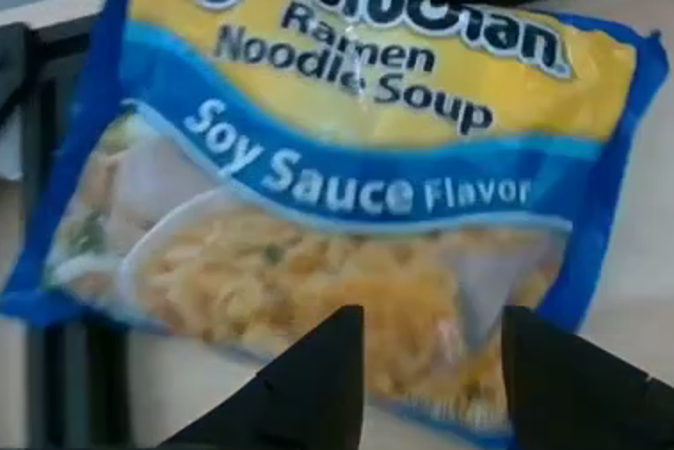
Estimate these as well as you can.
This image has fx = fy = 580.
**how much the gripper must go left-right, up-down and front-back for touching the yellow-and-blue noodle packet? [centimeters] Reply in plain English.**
Shift 1.8 cm to the left, 2.8 cm up and 4.7 cm forward.

